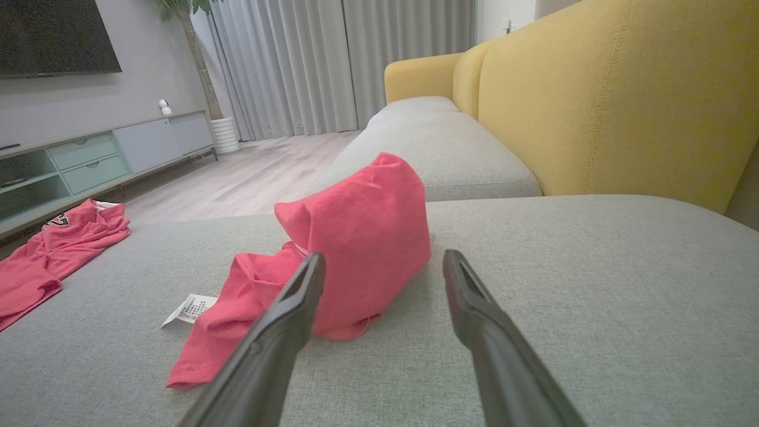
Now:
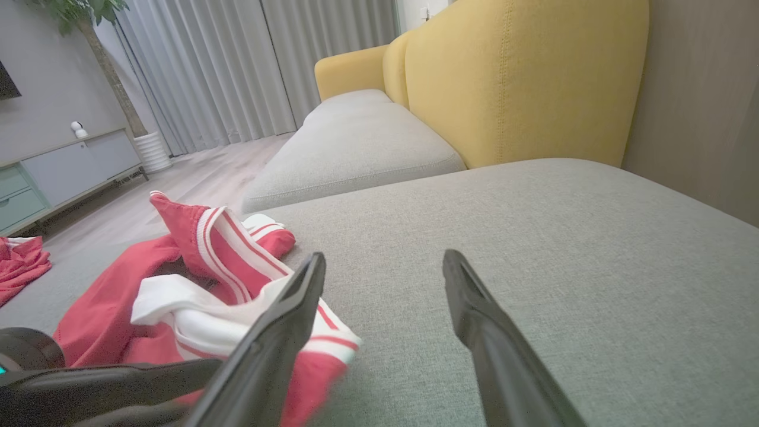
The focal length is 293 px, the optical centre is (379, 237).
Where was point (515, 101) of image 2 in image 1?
[614, 127]
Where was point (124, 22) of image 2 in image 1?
[216, 13]
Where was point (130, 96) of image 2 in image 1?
[213, 81]
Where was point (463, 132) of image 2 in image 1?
[543, 153]
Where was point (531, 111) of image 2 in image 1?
[630, 140]
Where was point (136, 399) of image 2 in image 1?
moved
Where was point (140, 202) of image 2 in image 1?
[208, 180]
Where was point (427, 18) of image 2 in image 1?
[508, 28]
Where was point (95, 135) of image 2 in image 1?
[178, 114]
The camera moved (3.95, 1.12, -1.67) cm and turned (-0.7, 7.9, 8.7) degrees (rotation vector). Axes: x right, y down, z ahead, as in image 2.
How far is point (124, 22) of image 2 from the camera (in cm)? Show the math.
Same point in image 1: (216, 13)
Lens distortion: too large to triangulate
Estimated depth ≈ 281.6 cm
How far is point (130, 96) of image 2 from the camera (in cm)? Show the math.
Same point in image 1: (213, 81)
Lens distortion: too large to triangulate
Estimated depth ≈ 292.7 cm
